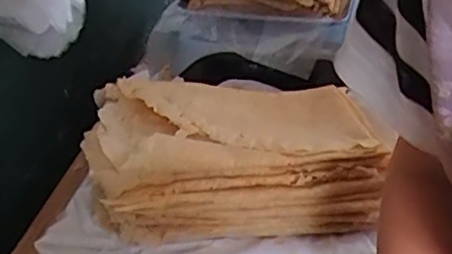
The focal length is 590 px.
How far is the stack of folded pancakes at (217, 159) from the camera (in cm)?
65.6
